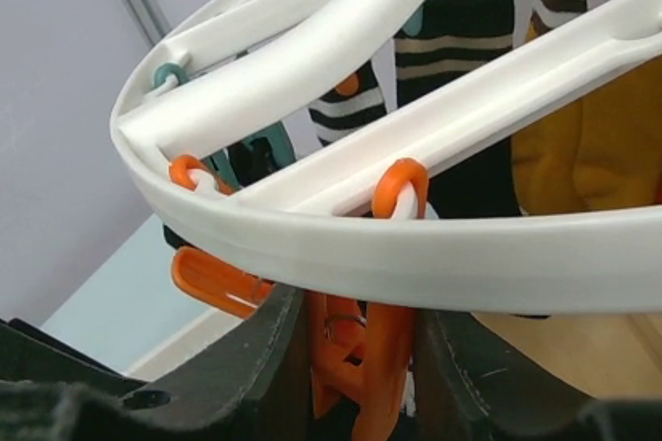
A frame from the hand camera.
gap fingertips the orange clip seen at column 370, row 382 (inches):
1
